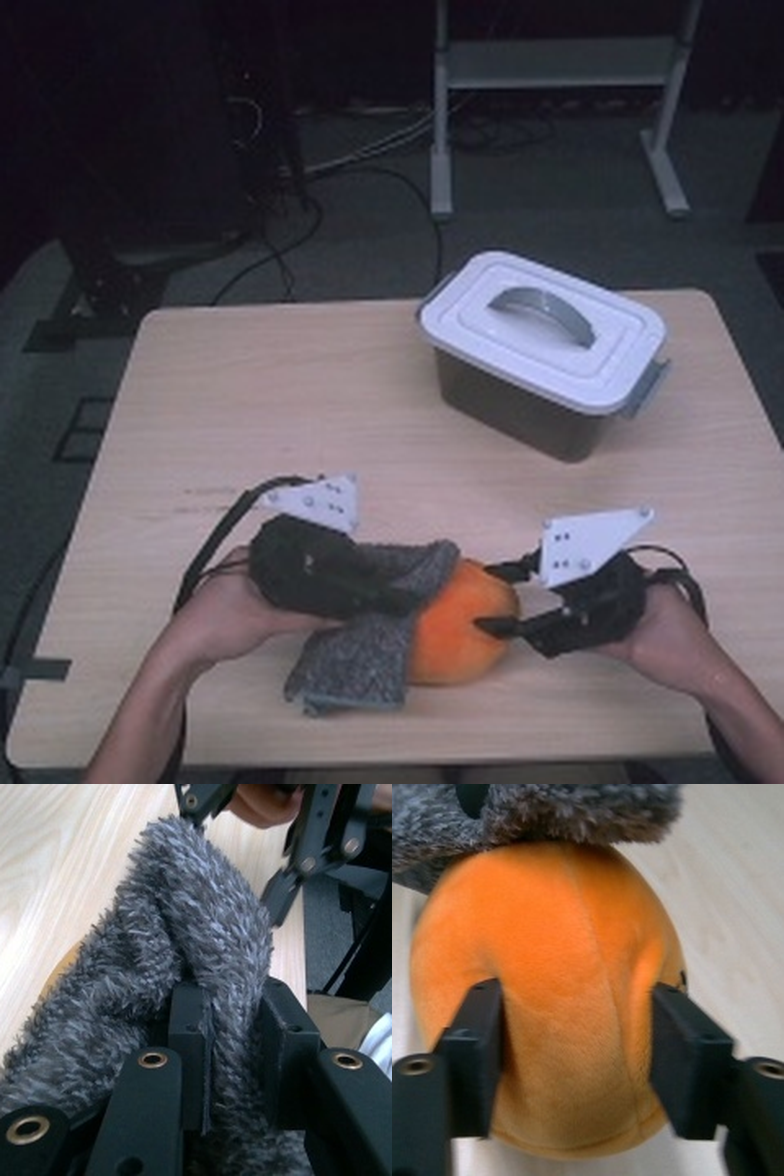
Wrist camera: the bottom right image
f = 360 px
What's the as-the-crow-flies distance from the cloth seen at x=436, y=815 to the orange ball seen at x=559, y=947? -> 6.8 centimeters
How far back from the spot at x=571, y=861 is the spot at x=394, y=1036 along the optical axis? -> 9.2 centimeters
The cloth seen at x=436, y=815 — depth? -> 11.0 centimeters
